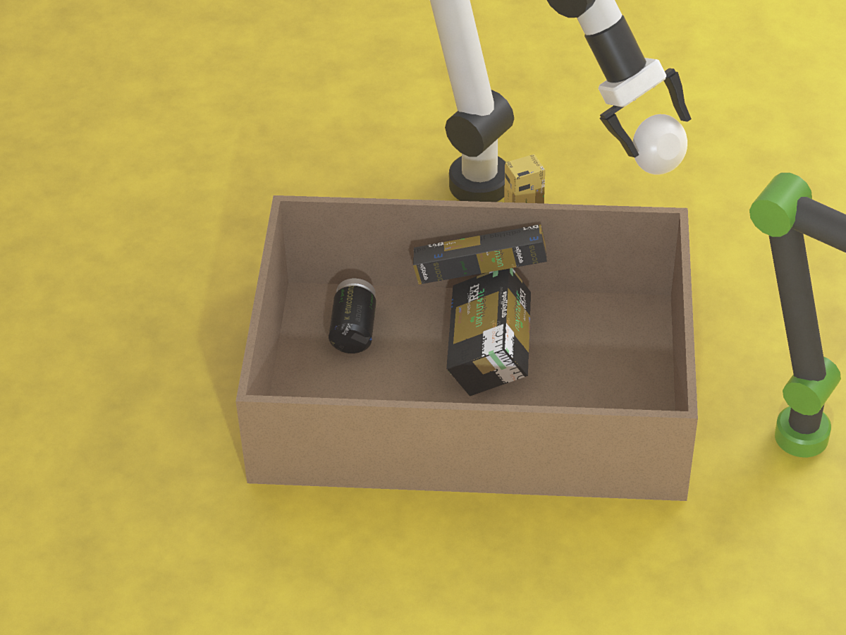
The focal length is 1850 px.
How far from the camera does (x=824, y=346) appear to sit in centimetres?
269.5

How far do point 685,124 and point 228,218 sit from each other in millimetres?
769

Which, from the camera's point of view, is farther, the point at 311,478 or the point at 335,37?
the point at 335,37

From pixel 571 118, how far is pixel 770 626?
1.03 metres

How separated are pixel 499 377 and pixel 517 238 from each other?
20.5cm

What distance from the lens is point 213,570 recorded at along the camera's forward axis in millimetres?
2438

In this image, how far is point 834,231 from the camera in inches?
90.09

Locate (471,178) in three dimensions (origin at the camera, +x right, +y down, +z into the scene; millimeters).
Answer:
(77, -218, 2905)

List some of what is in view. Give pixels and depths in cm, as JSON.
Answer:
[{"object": "bowl", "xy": [660, 144], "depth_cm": 261.2}]

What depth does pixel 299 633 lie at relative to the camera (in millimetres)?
2367

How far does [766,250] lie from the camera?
9.311ft

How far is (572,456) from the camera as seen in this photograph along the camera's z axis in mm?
2452

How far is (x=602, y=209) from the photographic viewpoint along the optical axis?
265.9 centimetres

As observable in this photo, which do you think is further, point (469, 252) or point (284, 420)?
point (469, 252)

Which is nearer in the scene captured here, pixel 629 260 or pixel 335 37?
pixel 629 260

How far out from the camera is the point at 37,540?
247.8cm

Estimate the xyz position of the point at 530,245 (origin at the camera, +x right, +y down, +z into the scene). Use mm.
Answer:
(153, -103, 2638)

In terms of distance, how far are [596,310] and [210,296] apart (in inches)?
22.84
